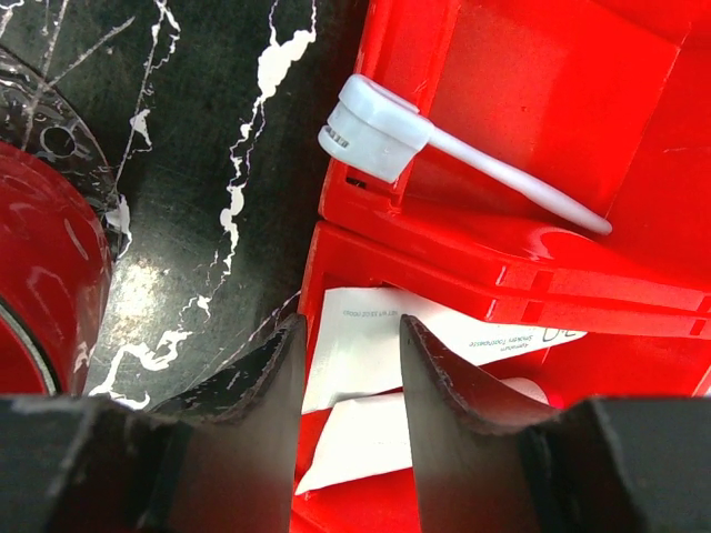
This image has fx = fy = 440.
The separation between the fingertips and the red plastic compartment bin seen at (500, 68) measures 12.8 cm.
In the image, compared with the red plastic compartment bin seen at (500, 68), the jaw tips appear lower.
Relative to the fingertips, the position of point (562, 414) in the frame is lower.
